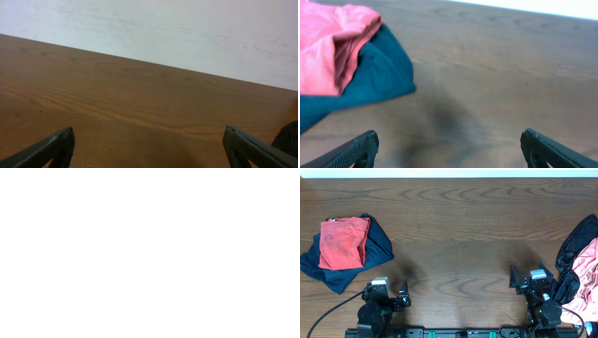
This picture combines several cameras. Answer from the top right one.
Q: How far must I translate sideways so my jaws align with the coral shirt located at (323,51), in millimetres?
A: 179 millimetres to the left.
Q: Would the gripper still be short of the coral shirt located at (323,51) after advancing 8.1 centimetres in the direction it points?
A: Yep.
